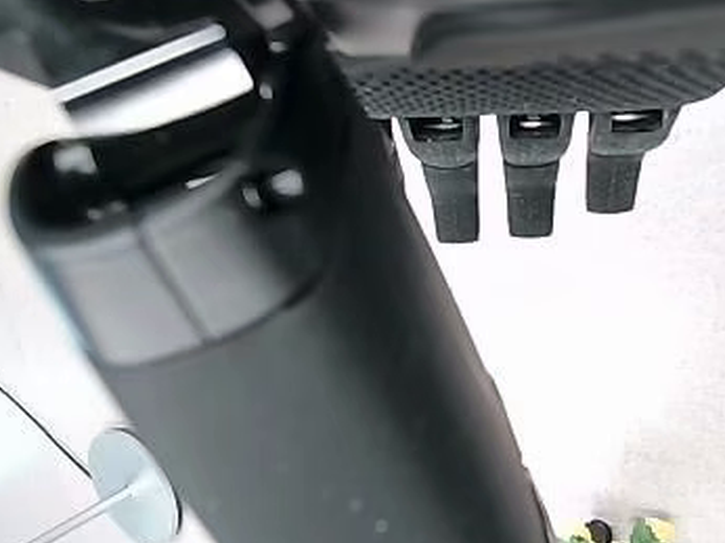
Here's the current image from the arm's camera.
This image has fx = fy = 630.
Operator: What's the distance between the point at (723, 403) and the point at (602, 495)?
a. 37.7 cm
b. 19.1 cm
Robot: b
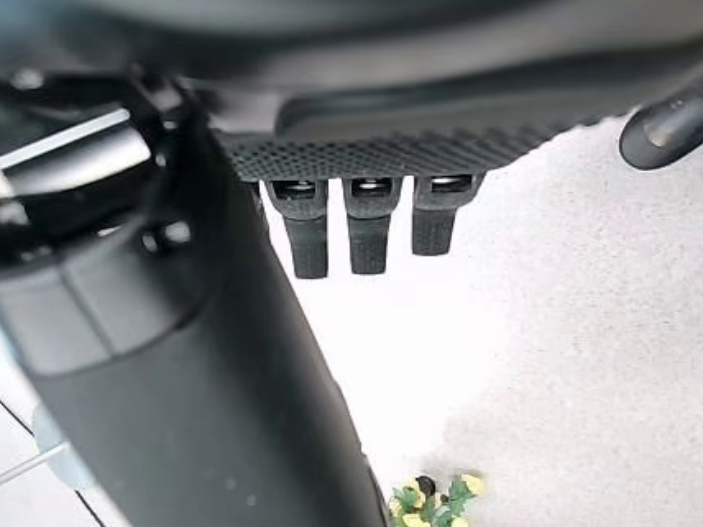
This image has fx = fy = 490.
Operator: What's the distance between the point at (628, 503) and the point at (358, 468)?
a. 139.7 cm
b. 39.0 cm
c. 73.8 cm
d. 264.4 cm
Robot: c
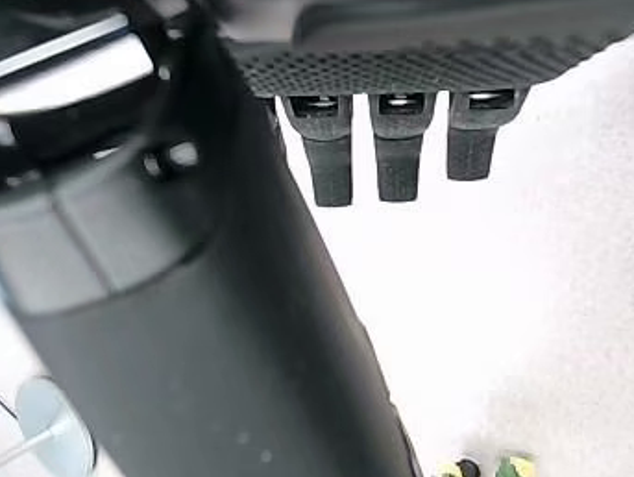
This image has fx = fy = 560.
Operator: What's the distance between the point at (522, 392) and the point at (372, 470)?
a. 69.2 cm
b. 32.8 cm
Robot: a
